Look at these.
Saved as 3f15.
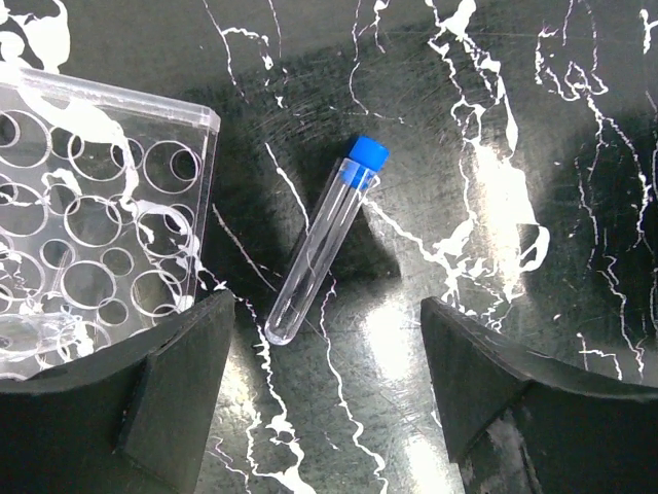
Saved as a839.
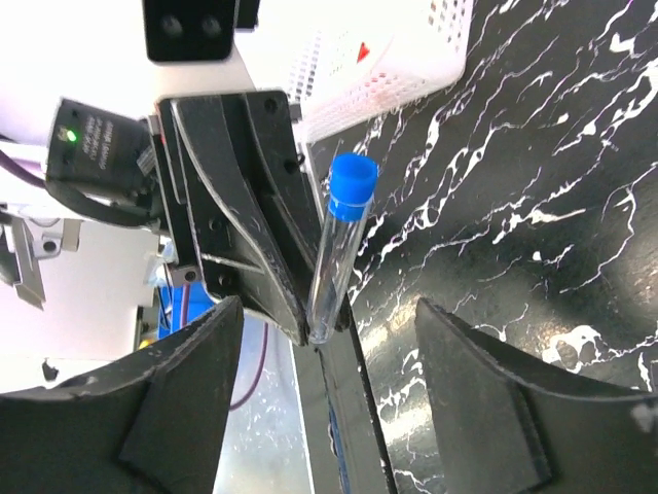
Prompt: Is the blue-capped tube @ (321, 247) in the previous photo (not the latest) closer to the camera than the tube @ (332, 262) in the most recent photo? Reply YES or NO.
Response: NO

